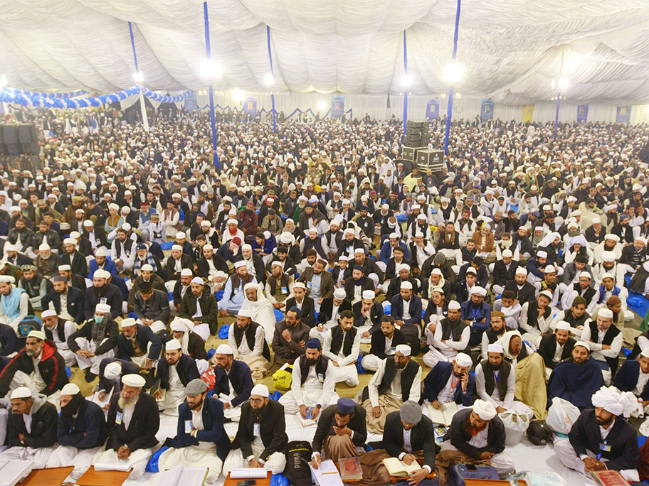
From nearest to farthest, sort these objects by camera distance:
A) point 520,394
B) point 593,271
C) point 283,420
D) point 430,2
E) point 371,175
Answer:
1. point 283,420
2. point 520,394
3. point 593,271
4. point 430,2
5. point 371,175

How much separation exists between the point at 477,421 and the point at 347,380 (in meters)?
1.66

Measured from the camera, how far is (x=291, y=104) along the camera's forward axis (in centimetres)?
3503

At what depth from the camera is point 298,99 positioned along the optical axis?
3461 centimetres

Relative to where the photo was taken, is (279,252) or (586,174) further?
(586,174)

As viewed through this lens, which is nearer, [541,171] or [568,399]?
[568,399]

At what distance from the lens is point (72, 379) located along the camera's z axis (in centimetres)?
501

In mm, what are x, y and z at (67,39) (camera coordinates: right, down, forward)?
(-10499, -8326, 19602)

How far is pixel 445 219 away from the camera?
32.7 feet

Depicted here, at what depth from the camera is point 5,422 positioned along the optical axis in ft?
12.3

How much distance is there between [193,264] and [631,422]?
5513 millimetres

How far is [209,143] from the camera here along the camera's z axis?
23.2 meters

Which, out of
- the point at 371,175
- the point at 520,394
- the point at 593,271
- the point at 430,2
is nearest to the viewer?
the point at 520,394

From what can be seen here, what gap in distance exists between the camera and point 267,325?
227 inches

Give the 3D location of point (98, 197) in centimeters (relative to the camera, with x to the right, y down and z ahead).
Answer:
(-527, -107, 1118)

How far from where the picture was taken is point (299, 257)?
25.1 feet

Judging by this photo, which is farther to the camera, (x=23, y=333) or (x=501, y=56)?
(x=501, y=56)

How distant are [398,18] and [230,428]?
11.2 meters

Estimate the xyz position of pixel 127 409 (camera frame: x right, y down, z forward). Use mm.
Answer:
(-1542, 1309, 3754)

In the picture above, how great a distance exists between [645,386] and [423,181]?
10.00 m

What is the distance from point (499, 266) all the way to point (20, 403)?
5.98 m

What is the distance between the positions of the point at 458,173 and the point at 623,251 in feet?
24.9

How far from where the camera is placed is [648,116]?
2664 centimetres
